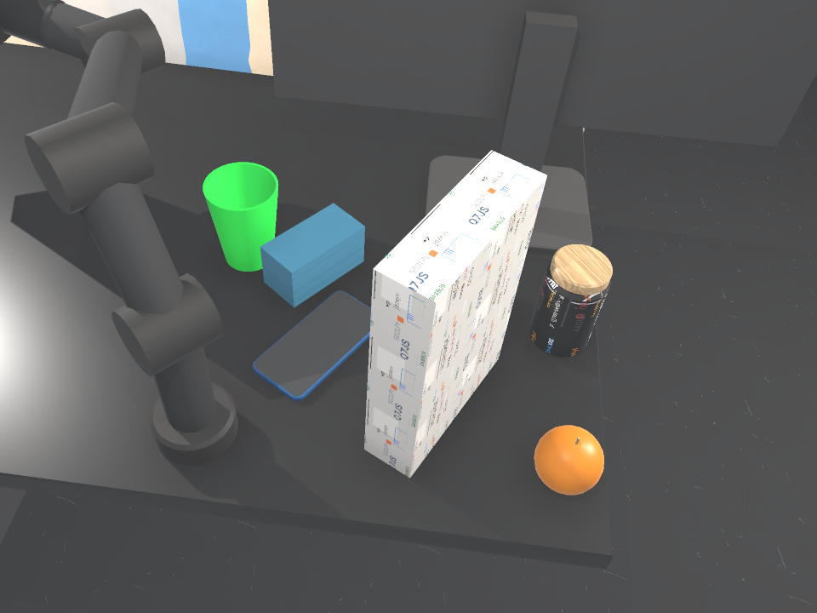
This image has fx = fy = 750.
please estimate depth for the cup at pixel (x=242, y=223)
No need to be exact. It's 84 centimeters away.
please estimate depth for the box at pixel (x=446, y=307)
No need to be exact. It's 58 centimeters away.
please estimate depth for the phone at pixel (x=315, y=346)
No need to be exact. It's 84 centimeters away.
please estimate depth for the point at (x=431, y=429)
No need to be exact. It's 73 centimeters away.
